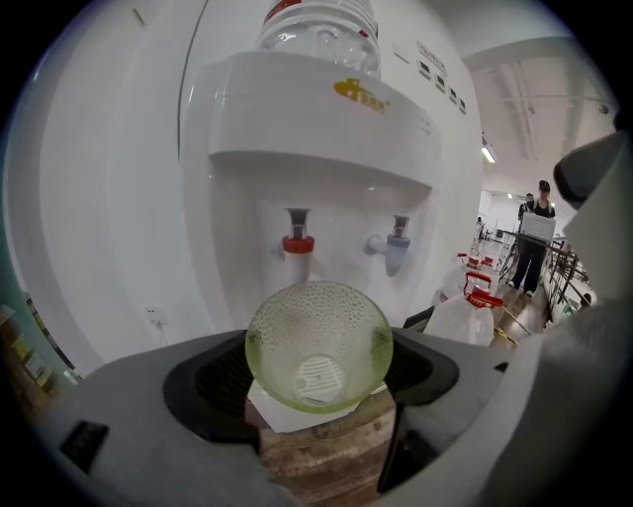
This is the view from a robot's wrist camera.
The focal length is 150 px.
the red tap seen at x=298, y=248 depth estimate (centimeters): 11.0
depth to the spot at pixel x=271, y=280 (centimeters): 16.7
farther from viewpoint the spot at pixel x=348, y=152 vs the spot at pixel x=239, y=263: spot at pixel x=239, y=263
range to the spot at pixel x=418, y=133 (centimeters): 12.9
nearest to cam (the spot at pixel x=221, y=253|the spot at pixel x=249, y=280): spot at pixel x=221, y=253
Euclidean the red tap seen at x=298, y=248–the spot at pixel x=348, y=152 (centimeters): 9.5
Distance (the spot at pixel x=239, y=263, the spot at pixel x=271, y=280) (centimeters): 4.1
